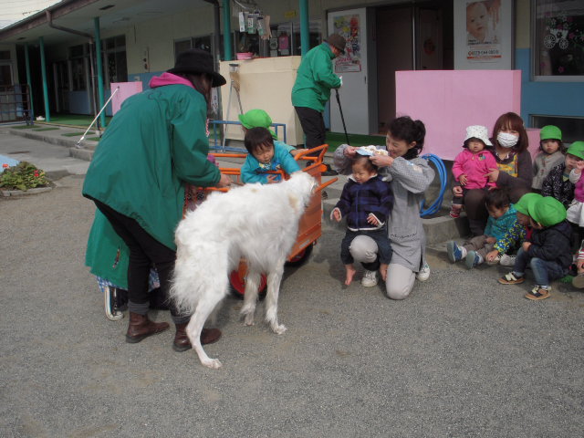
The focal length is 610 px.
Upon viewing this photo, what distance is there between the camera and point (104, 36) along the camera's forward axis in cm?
2303

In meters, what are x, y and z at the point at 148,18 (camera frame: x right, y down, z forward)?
(-4.46, -6.21, 19.03)

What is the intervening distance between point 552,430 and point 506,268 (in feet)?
7.89

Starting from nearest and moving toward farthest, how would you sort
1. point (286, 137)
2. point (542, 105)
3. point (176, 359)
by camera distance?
point (176, 359)
point (542, 105)
point (286, 137)

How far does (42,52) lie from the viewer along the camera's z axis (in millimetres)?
22375

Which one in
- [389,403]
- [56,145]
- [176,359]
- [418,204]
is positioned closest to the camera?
[389,403]

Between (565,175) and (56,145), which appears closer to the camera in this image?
(565,175)

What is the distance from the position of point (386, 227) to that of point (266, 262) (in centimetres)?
129

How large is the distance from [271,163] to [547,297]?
234 cm

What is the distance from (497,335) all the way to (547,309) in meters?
0.61

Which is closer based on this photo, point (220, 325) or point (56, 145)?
point (220, 325)

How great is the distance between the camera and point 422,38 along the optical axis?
471 inches

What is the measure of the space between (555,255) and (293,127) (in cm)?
649

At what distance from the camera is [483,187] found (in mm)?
5801

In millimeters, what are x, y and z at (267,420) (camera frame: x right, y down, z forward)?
(-128, 1061, 3234)

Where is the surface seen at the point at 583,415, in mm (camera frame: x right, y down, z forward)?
(1491, 1006, 3137)

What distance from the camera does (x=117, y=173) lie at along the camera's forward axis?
368 cm

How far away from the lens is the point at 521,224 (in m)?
4.86

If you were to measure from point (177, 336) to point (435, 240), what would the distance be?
3.02 meters

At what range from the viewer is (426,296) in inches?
191

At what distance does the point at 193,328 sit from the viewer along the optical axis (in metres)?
3.80

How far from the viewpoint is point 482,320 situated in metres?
4.33

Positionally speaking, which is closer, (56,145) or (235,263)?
(235,263)
